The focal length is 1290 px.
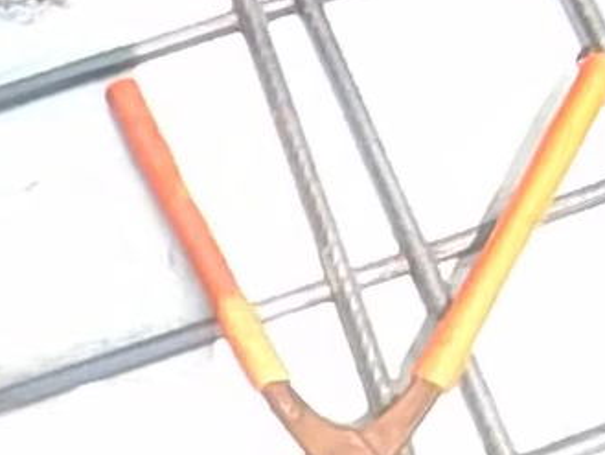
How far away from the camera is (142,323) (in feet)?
1.792

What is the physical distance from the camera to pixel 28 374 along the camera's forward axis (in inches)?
21.26

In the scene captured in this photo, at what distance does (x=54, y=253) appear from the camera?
22.13 inches

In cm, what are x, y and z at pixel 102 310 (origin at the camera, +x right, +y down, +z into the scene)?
(-8.6, 3.5, 55.0)

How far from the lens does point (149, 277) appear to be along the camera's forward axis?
0.556m

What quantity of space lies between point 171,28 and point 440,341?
0.636 ft

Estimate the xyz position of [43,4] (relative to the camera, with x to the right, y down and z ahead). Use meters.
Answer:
(-0.122, -0.104, 0.608)

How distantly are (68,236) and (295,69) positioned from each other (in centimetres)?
13.7

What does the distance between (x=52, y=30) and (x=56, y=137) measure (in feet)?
0.191

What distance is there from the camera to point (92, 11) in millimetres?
608

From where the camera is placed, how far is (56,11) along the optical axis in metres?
0.607

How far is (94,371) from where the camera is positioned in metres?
0.536

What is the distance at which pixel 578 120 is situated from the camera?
55.6 centimetres

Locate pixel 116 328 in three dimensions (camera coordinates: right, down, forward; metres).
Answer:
(-0.079, 0.043, 0.546)

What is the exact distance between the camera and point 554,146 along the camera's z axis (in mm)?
555

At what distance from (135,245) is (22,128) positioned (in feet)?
0.253
